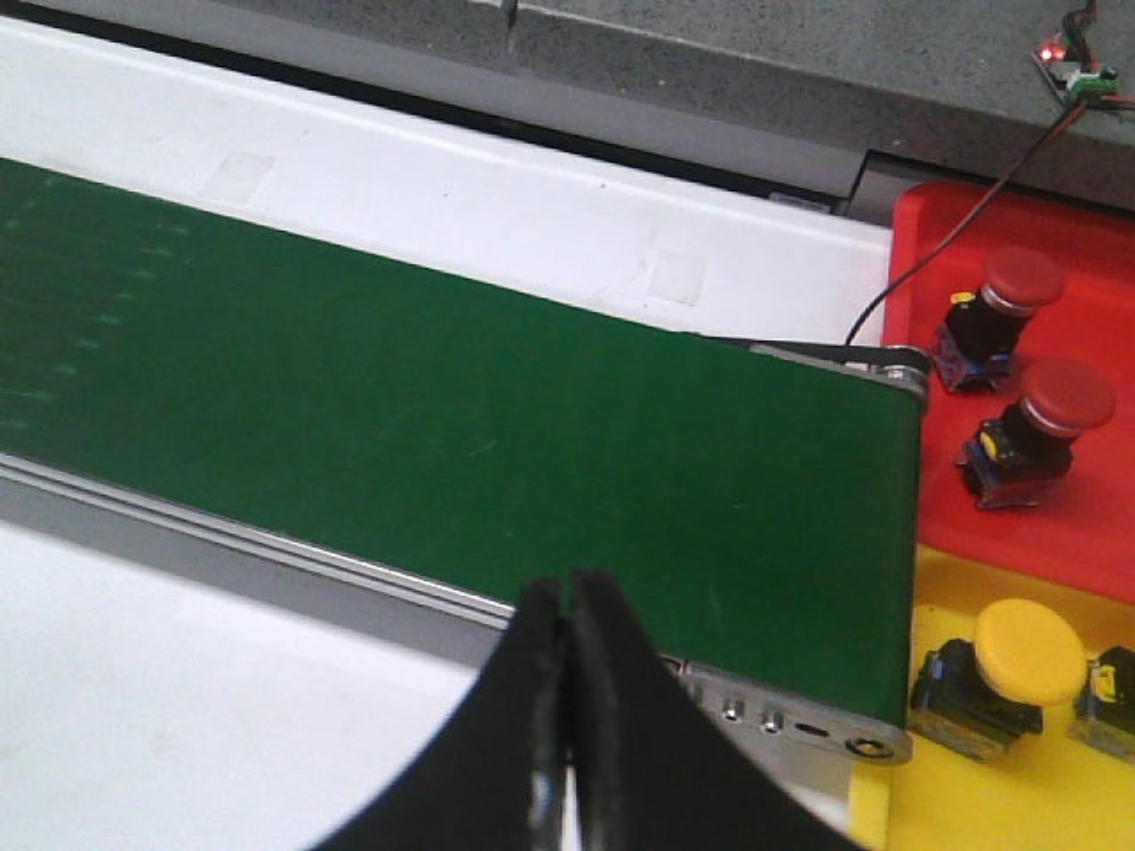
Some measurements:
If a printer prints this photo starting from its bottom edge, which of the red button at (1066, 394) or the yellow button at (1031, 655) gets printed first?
The yellow button
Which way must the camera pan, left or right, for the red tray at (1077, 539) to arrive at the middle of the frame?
Right
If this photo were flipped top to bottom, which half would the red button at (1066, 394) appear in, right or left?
Right
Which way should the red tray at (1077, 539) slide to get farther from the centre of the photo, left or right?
Right
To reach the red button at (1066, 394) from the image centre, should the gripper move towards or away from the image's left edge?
Away from
